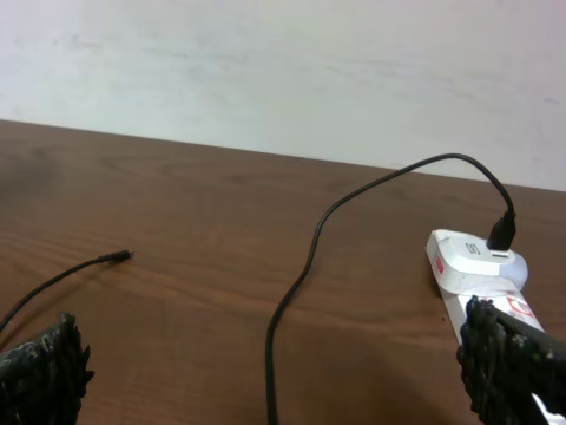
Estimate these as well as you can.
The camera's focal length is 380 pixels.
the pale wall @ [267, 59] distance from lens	55.1 cm
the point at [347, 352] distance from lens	30.1 cm
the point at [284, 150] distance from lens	61.8 cm
